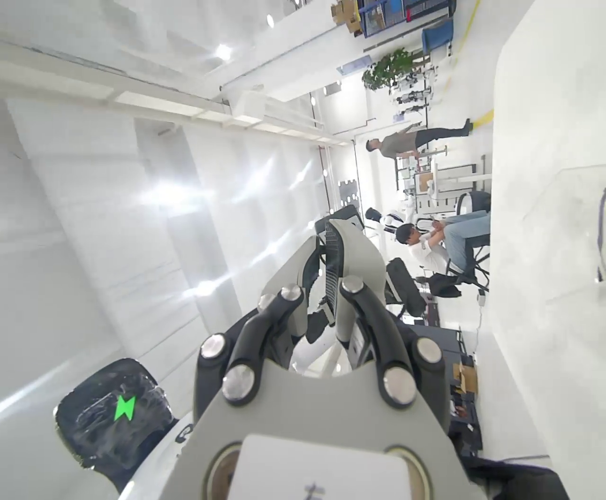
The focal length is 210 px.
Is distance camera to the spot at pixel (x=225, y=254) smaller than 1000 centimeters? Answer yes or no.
Yes.

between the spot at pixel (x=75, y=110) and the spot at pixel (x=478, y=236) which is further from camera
The spot at pixel (x=75, y=110) is further away.

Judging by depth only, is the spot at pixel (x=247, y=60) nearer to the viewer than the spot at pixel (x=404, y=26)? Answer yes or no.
No.

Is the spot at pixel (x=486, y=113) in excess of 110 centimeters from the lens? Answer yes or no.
Yes.

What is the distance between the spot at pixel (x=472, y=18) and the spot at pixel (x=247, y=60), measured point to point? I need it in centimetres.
434 centimeters or so.

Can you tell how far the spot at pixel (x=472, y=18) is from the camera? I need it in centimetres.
295 centimeters, roughly.

